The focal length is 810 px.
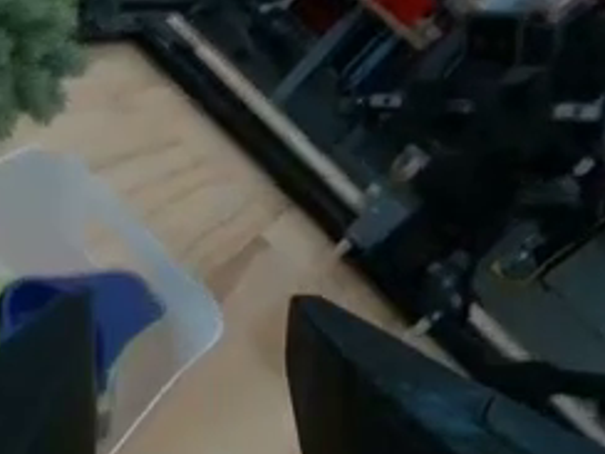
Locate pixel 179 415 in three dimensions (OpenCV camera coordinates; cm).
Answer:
(-7.4, 11.2, 47.9)

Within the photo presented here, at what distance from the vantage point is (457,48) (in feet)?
2.291

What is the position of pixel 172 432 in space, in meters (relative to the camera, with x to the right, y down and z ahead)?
(-0.076, 0.119, 0.463)

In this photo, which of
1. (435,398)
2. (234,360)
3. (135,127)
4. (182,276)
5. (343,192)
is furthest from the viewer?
(343,192)

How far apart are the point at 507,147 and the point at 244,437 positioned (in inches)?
11.87

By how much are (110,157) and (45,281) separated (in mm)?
310

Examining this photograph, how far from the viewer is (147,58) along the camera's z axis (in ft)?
2.819

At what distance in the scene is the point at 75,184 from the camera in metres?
0.425

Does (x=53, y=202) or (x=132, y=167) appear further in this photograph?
(x=132, y=167)

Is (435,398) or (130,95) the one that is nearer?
(435,398)

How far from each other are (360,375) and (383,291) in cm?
77.4

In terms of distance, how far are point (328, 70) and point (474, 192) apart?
2.990 m

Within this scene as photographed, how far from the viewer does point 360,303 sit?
2.626ft

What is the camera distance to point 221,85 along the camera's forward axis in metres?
0.920

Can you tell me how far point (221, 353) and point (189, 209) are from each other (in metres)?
0.160

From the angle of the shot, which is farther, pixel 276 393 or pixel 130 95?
pixel 130 95

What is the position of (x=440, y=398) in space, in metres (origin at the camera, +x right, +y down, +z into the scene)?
(0.012, 0.016, 0.079)

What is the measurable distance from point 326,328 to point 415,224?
0.761 metres

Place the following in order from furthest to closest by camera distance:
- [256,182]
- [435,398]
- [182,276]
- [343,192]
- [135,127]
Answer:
[343,192] > [256,182] > [135,127] > [182,276] > [435,398]

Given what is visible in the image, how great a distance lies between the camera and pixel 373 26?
3525mm

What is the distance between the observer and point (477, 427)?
7.4 cm

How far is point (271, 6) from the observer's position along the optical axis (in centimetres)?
380.6

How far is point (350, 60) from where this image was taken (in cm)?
367.8
